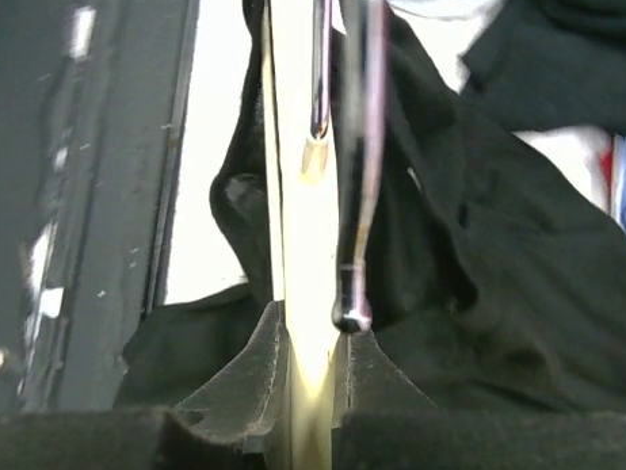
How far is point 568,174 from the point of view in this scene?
33.8cm

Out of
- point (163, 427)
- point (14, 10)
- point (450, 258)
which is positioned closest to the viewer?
point (163, 427)

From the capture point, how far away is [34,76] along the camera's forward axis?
0.35m

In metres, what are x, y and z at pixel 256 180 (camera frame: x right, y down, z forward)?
(-0.032, -0.031, 0.310)

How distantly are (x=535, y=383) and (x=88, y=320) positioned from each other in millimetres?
249

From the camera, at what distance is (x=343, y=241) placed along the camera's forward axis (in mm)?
114

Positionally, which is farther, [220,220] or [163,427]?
[220,220]

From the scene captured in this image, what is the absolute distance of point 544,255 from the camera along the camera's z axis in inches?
11.68

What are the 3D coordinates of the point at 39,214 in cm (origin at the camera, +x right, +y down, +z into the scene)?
(-16.4, -1.2, 32.9)

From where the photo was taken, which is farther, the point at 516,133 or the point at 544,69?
the point at 516,133

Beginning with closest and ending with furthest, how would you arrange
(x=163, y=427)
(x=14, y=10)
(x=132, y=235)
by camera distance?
(x=163, y=427) < (x=132, y=235) < (x=14, y=10)

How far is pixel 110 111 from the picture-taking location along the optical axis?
0.34 metres

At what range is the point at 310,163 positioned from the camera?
0.12 meters

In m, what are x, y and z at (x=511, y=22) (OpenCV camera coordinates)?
(0.131, -0.140, 0.345)

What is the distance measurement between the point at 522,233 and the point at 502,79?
100mm

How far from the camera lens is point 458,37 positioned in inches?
14.12

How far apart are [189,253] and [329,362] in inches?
8.94

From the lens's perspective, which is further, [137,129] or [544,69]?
[137,129]

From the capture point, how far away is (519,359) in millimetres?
242

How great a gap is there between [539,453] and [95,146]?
1.146 ft

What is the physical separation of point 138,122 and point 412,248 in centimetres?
19.2

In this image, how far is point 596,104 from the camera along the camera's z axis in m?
0.29

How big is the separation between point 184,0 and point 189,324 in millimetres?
217
